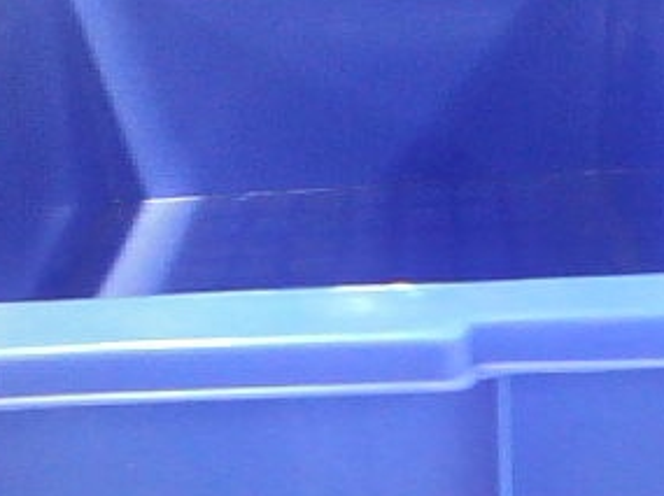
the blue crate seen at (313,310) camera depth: 25.9 centimetres.
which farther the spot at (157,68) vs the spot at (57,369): The spot at (157,68).
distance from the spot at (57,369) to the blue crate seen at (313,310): 5.8 centimetres.
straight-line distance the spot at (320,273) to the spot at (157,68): 17.5 centimetres.
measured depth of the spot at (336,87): 70.3 centimetres.
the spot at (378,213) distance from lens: 69.2 centimetres.
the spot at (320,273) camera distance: 63.2 centimetres.
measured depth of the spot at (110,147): 72.0 centimetres.
